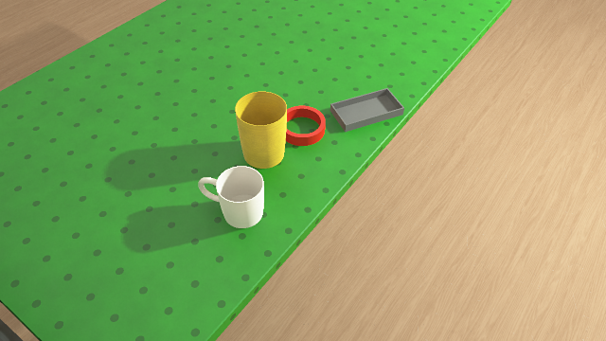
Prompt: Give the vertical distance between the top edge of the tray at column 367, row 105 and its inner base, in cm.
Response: 1.6

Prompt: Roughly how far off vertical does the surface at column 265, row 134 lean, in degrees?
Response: 2

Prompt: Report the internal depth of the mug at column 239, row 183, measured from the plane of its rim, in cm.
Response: 7.2

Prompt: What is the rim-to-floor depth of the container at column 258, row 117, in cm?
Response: 11.5

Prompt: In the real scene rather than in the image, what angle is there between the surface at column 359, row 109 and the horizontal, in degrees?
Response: 0

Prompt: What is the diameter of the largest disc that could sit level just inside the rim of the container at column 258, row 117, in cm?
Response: 9.0

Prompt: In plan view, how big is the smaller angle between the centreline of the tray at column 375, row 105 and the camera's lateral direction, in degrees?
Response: 24

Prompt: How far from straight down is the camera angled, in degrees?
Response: 41

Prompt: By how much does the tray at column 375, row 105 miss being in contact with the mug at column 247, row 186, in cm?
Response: 24.5

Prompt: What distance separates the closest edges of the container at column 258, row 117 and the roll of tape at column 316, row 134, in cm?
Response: 1.3

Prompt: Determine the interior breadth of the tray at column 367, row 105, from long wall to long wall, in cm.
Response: 6.6

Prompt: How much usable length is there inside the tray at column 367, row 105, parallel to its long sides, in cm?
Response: 13.4

